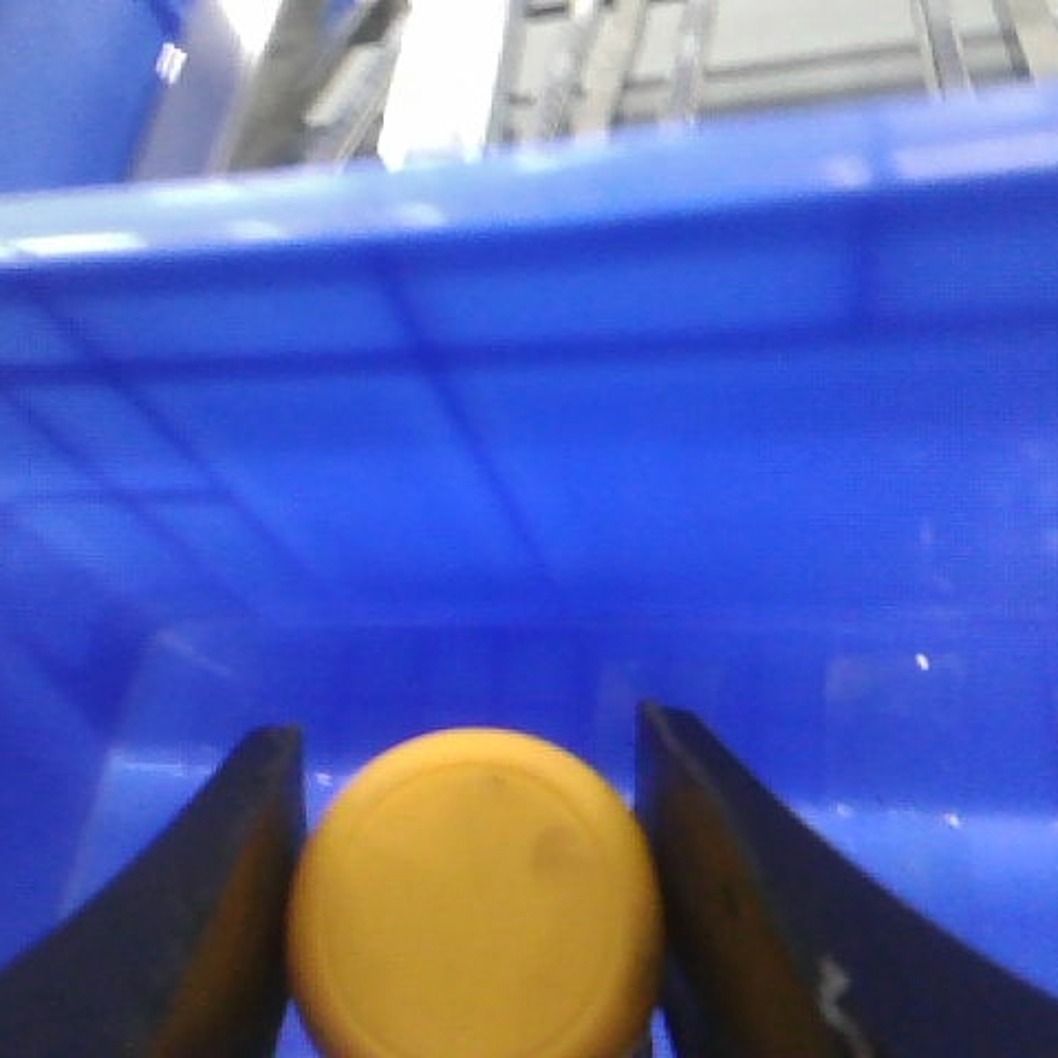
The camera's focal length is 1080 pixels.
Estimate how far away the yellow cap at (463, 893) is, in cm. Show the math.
Actual size ≈ 3.2 cm
Edge pixels: (294, 893), (655, 893)
Size in pixels = 655 − 294 = 361 px
Distance = focal length × actual size ÷ size in pixels = 1080 × 3.2 ÷ 361 = 9.6 cm
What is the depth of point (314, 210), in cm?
16.9
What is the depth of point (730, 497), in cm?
21.9
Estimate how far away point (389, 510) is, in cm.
24.4
